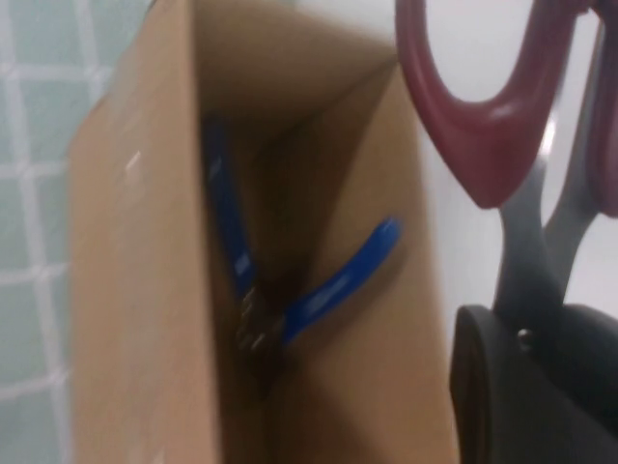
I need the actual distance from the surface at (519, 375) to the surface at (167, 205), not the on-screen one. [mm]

136 mm.

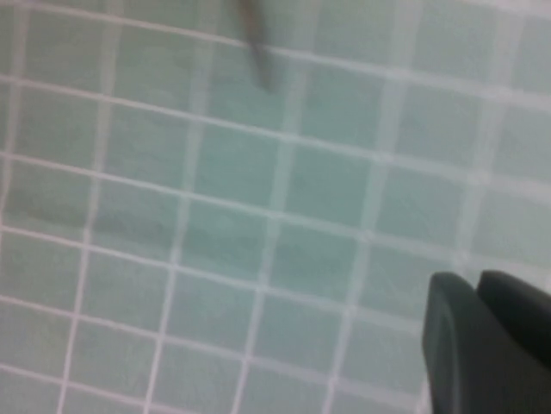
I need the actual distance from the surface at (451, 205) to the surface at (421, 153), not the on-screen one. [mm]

31 mm.

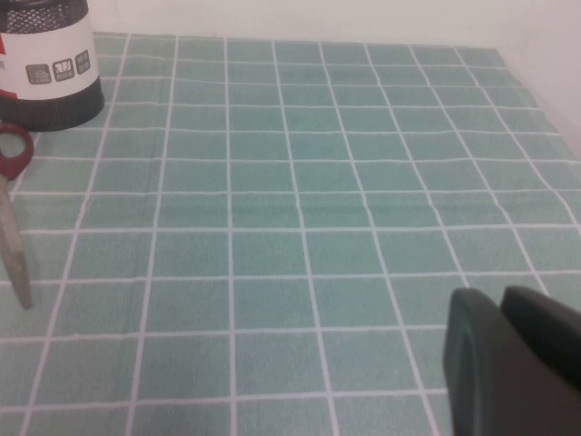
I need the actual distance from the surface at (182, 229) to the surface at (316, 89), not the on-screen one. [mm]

215 mm.

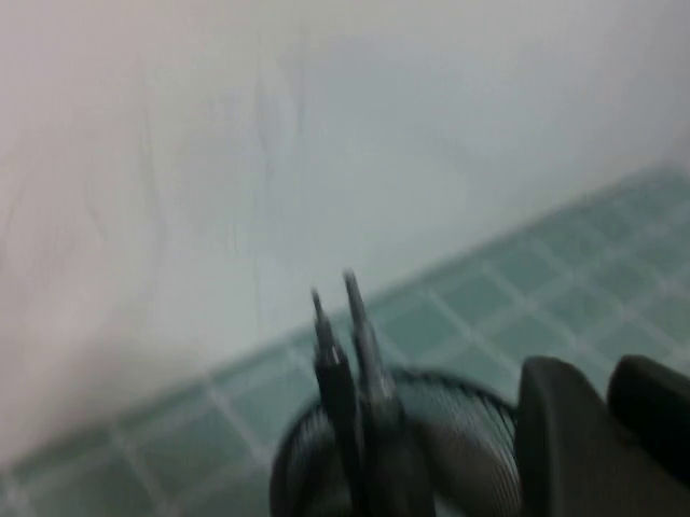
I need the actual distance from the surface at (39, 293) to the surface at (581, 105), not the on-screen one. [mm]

327 mm.

